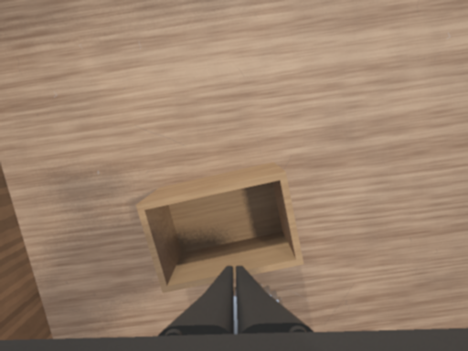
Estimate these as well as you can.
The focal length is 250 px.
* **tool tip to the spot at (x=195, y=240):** 11 centimeters.
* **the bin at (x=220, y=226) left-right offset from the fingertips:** Left by 1 centimeter.
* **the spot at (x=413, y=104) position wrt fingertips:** Right by 15 centimeters; up by 9 centimeters; forward by 10 centimeters.
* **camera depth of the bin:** 22 centimeters.
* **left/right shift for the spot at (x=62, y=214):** Left by 15 centimeters.
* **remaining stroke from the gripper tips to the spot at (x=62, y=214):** 11 centimeters.
